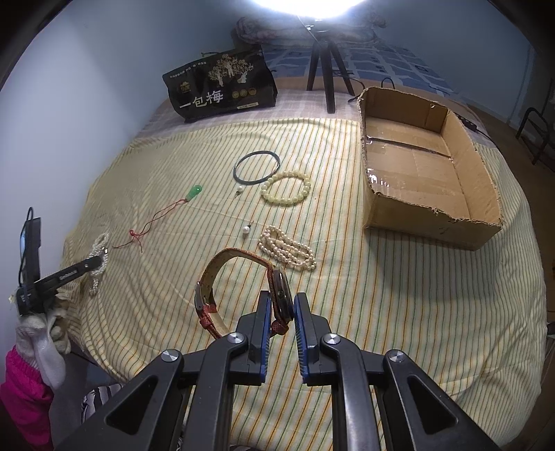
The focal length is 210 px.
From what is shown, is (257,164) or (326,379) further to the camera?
(257,164)

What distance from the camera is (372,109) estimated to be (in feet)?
0.993

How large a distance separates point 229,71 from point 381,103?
303 mm

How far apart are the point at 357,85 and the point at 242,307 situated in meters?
0.556

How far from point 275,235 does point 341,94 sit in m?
0.391

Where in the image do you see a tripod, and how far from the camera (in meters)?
(326,69), 0.303 meters

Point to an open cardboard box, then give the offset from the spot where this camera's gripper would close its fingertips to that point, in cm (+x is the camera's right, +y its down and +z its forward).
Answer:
[426, 166], offset (21.7, -14.7, 11.7)

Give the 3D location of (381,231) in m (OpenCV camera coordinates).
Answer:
(0.114, -0.011, 0.220)

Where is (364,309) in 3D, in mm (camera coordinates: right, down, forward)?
(82, 66, 186)

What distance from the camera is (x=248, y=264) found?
9.08 inches

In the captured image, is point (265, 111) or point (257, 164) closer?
point (257, 164)

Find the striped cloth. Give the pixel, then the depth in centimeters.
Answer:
(381,312), 18.1 centimeters

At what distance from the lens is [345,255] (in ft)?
0.707

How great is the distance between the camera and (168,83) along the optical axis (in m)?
0.338

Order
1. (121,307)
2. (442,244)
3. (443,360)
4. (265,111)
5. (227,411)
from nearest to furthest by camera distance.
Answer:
(227,411), (443,360), (442,244), (121,307), (265,111)

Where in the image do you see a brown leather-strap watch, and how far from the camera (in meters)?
(239, 277), 0.225 meters

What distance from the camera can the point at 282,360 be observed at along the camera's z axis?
7.00 inches

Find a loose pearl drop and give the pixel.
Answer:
(246,229)

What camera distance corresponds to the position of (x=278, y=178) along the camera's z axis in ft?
0.924

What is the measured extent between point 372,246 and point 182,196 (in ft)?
0.899

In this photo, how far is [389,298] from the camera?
185 mm

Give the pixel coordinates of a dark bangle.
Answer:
(256, 166)

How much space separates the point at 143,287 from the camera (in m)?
0.240
